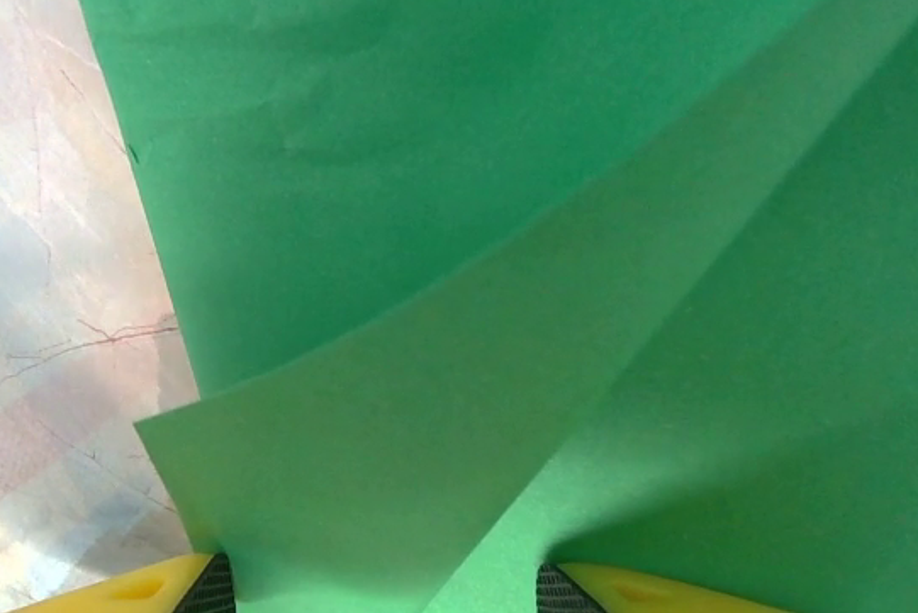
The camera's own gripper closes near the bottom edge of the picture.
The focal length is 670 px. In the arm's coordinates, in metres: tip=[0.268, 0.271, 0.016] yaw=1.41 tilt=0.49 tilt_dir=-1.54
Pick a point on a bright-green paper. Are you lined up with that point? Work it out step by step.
Bright-green paper: at (603, 138)
Going straight down, the gripper lands at: (400, 575)
Gap right in the image ≈ 0.017 m
Gap up in the image ≈ 0.063 m
Image right, in the arm's axes = (cos(yaw), sin(yaw)) = (cos(1.41), sin(1.41)) = (0.160, 0.987)
Image up, in the arm's axes = (-sin(yaw), cos(yaw)) = (-0.987, 0.160)
Move = gap right × image right + gap up × image up = 0.017 × (0.160, 0.987) + 0.063 × (-0.987, 0.160) = (-0.059, 0.027) m
Target = tip + move = (0.268, 0.271) + (-0.059, 0.027) = (0.209, 0.298) m
Length of the move = √((-0.059)² + 0.027²) = 0.065 m
Lined up (within 0.02 m)? 0.065 ≥ 0.02, so no
